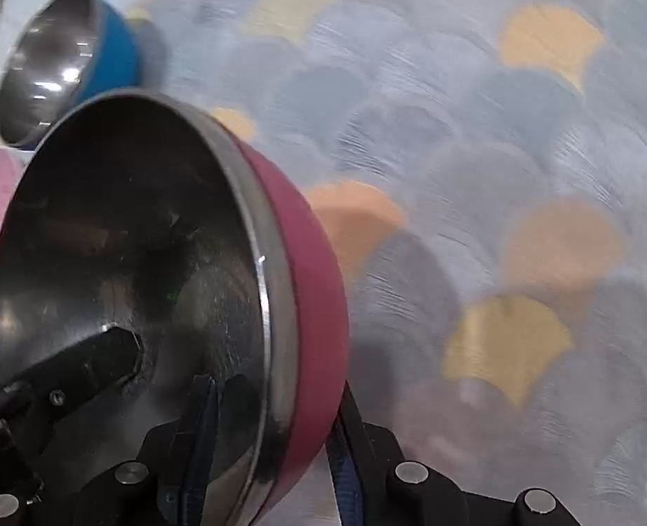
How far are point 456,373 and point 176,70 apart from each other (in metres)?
0.236

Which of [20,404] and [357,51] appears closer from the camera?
[20,404]

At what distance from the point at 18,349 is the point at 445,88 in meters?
0.223

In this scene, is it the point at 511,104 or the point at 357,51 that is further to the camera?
the point at 357,51

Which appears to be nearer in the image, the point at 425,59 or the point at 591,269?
the point at 591,269

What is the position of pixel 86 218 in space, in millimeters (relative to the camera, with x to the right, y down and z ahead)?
(-90, -18, 146)

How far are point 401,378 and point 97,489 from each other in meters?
0.144

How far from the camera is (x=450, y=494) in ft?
0.229

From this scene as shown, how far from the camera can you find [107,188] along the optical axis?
0.142 meters

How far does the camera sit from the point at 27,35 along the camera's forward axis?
0.742 ft

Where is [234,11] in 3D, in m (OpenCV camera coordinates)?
(-0.050, -0.157, 0.231)

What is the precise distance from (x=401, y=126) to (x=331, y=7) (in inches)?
3.31

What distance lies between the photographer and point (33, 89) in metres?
0.240

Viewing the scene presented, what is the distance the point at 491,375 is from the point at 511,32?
160mm

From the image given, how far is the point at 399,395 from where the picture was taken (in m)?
0.185

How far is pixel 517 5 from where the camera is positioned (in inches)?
6.80

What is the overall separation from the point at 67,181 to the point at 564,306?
0.204m

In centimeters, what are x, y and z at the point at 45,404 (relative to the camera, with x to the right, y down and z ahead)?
(-8.8, 4.6, 11.2)

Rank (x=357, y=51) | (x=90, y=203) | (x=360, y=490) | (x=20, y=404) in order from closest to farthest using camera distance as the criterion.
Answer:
(x=360, y=490) → (x=20, y=404) → (x=90, y=203) → (x=357, y=51)

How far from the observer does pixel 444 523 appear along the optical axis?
62mm

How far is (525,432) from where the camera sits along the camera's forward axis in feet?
0.533

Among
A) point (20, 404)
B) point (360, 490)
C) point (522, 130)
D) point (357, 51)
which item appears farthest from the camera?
point (357, 51)

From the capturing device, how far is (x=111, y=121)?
0.123 m
